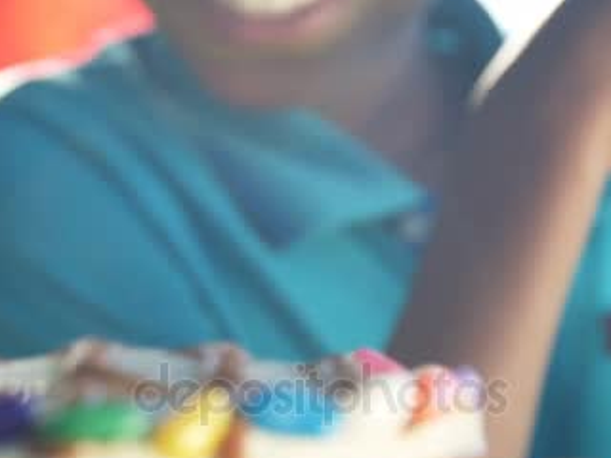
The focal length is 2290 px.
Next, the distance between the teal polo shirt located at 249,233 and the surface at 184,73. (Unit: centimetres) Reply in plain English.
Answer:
From the teal polo shirt located at 249,233 to the surface at 184,73 it is 8.3 cm.
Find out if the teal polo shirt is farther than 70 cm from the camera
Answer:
Yes
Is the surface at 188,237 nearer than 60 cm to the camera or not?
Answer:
No
